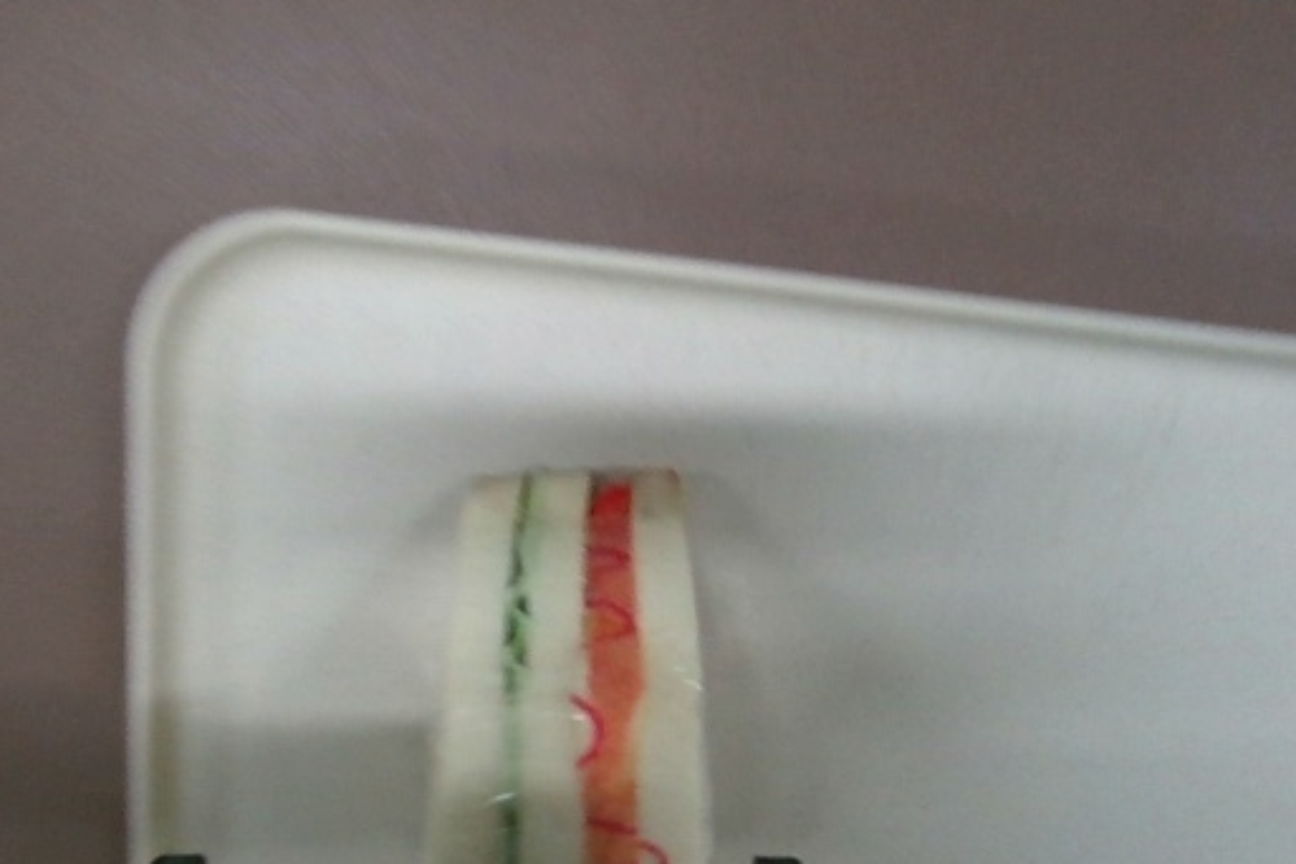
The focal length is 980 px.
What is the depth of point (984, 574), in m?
0.23
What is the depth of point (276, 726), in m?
0.24
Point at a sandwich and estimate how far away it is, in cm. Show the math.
Pixel: (577, 776)
Endpoints: (428, 813), (708, 813)
Size in pixels = 708 - 428 = 280 px
Real size ≈ 5.4 cm
Distance = focal length × real size / size in pixels = 980 × 5.4 / 280 = 18.9 cm
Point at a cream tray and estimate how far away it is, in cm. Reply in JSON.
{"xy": [1009, 574], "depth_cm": 23.5}
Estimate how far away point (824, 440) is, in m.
0.23
